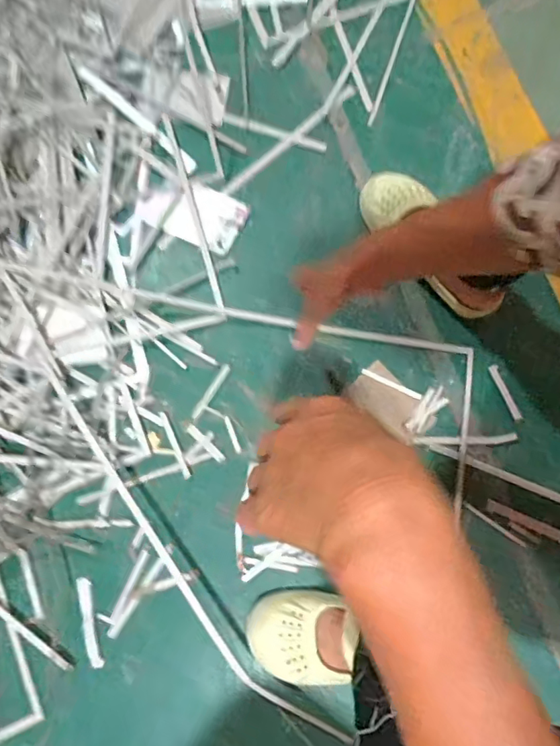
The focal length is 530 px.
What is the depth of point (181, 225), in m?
0.78
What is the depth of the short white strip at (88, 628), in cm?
66.0
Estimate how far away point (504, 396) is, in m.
0.71
